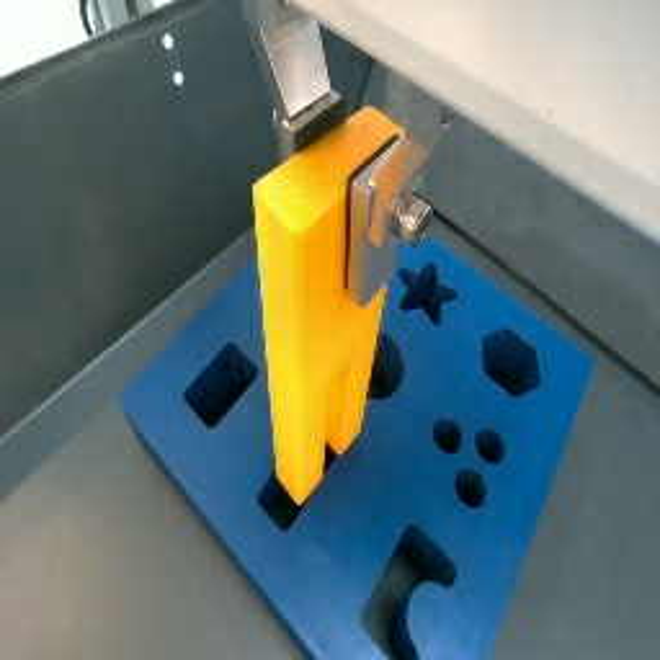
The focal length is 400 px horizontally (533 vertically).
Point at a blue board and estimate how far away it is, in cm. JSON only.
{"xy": [413, 542], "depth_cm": 23.7}
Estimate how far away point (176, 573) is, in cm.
25.1
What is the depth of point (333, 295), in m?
0.14
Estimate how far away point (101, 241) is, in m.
0.29
